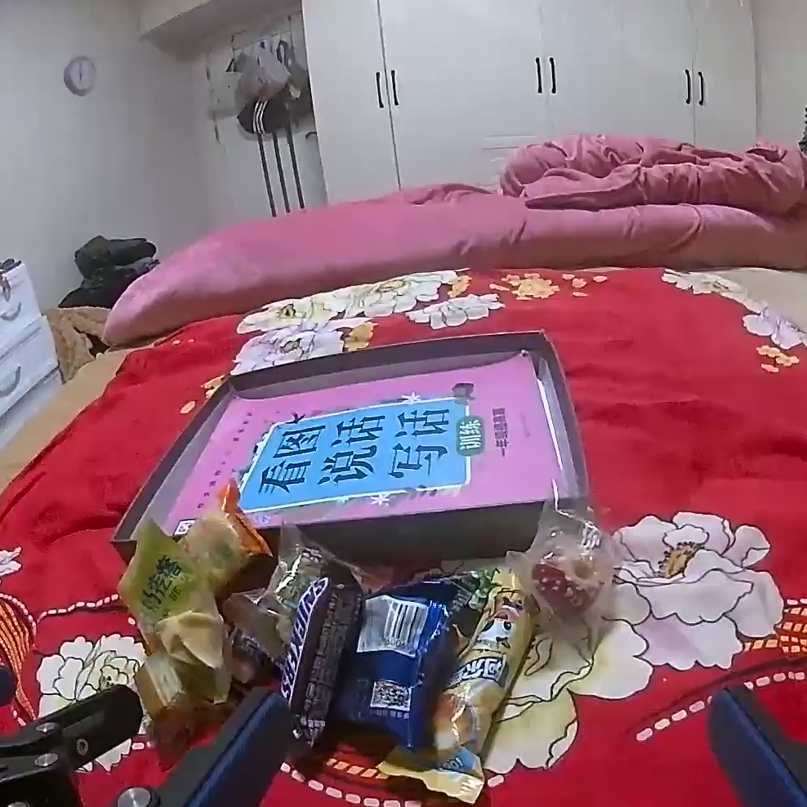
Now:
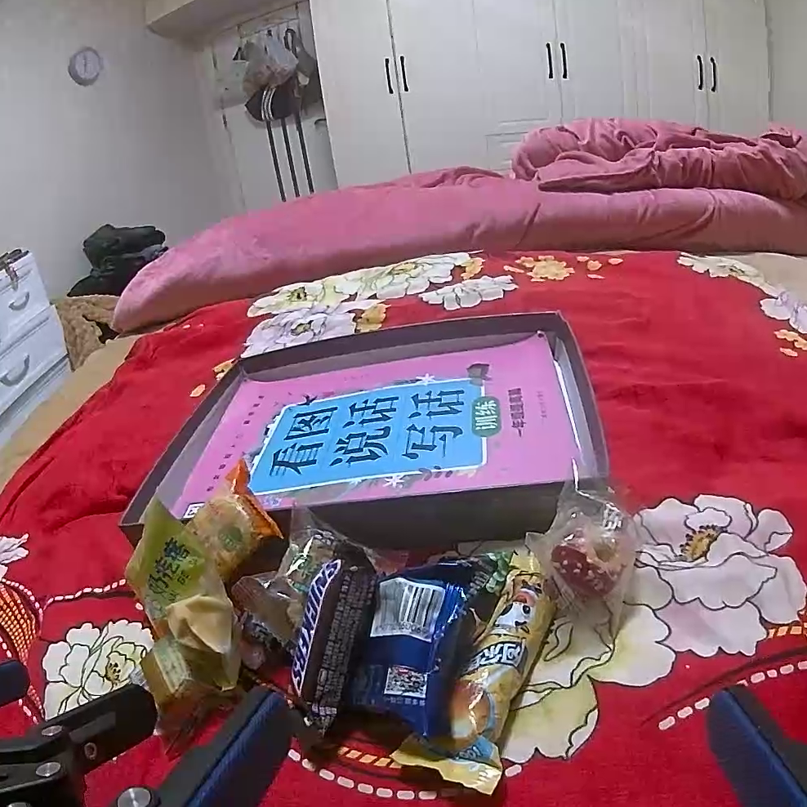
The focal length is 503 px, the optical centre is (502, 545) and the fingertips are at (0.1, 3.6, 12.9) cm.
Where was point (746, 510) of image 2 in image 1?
[724, 527]
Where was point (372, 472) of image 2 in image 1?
[359, 491]
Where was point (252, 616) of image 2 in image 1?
[242, 631]
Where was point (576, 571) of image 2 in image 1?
[555, 588]
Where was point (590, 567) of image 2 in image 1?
[568, 584]
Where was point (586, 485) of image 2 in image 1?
[565, 504]
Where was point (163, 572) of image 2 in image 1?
[156, 589]
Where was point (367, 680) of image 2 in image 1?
[353, 694]
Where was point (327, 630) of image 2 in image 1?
[315, 645]
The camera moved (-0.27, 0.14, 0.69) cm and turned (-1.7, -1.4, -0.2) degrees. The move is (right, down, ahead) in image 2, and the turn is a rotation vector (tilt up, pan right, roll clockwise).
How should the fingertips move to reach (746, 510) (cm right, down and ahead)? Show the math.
Same point in image 1: (724, 527)
Lens distortion: too large to triangulate
Depth: about 23.7 cm
Right of the camera: about 12.6 cm
Down from the camera: about -1.8 cm
Offset = (right, down, depth) - fingertips = (12.6, -1.8, 23.7) - (0.1, 3.6, 12.9) = (12.5, -5.4, 10.8) cm
Between the fingers? no
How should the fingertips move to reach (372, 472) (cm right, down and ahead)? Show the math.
Same point in image 1: (359, 491)
Lens distortion: small
With the camera's turn undone = (359, 491) rotated by (1.7, 1.4, 0.2) degrees = (372, 476)
Shift in y = 476 - 472 = 4 px, too small to triangulate
Depth: about 30.5 cm
Right of the camera: about -8.1 cm
Down from the camera: about -4.6 cm
Offset = (right, down, depth) - fingertips = (-8.1, -4.6, 30.5) - (0.1, 3.6, 12.9) = (-8.2, -8.2, 17.6) cm
Between the fingers? no
